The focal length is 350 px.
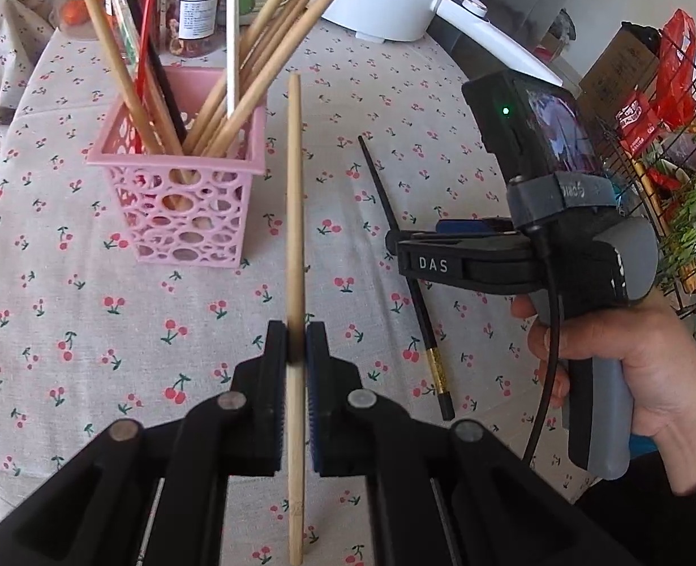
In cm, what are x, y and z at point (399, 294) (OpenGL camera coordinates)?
(3.7, -0.8, -25.0)

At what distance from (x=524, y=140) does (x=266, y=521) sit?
230mm

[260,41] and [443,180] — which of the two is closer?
[260,41]

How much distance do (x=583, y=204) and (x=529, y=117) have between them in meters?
0.04

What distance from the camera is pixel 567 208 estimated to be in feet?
0.39

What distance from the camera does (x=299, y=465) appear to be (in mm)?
122

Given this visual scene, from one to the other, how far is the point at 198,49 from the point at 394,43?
11.37 inches

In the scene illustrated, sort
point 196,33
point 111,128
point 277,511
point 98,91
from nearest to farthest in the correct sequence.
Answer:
point 111,128 < point 277,511 < point 98,91 < point 196,33

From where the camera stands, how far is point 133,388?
0.540ft

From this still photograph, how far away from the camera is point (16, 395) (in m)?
0.13

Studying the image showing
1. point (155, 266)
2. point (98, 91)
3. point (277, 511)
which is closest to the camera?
point (277, 511)

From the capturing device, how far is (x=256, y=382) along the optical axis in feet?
0.29

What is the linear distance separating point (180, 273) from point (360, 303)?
4.74 inches

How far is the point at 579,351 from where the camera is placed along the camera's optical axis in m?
0.13

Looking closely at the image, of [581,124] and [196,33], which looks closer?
[581,124]

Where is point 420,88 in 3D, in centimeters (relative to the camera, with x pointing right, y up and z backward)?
(9.9, 24.0, -38.5)

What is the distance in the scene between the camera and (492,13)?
1.680ft

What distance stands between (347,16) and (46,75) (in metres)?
0.38

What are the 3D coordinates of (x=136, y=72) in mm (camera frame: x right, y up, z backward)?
(-101, 103, -124)

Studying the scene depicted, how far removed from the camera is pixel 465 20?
1.129ft

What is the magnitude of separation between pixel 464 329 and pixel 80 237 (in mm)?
286

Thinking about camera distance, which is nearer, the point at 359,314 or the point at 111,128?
the point at 111,128

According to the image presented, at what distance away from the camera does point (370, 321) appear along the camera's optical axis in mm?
234
